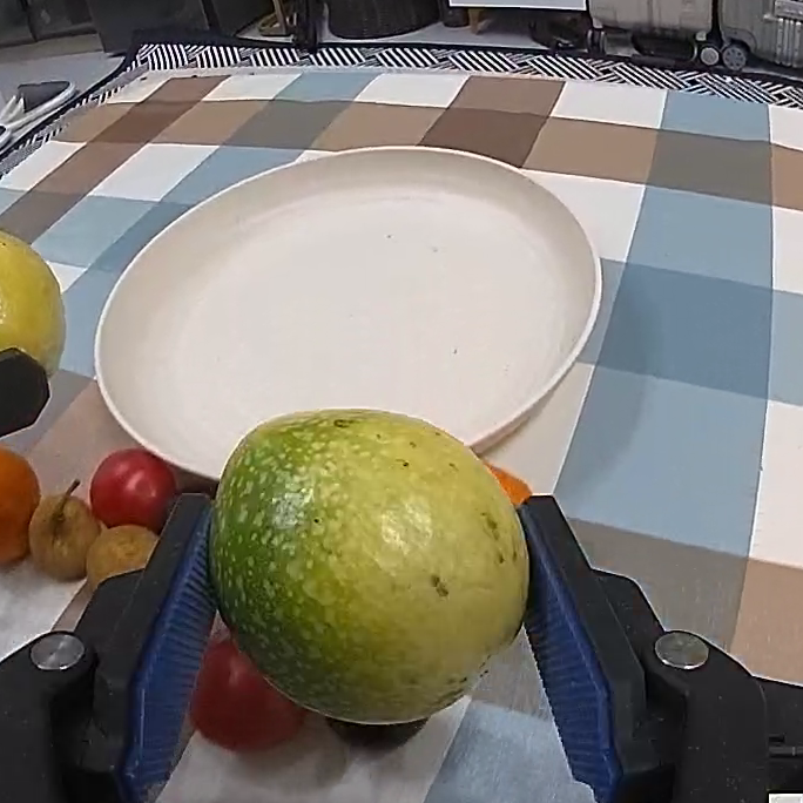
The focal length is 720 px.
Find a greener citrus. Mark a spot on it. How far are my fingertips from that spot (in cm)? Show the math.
Where the fingertips would meet: at (371, 534), depth: about 12.9 cm
Greener citrus: at (370, 566), depth: about 9.3 cm
Ahead = object depth - fingertip depth = 9.3 - 12.9 = -3.6 cm
Right of the fingertips: about 0.0 cm
Down from the fingertips: about -0.6 cm
Straight-line distance = sqrt(ahead^2 + right^2 + down^2) = sqrt((-3.6)^2 + 0.0^2 + (-0.6)^2) = 3.6 cm
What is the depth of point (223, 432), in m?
0.283
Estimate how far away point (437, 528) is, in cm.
9.6
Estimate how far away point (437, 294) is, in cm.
32.3
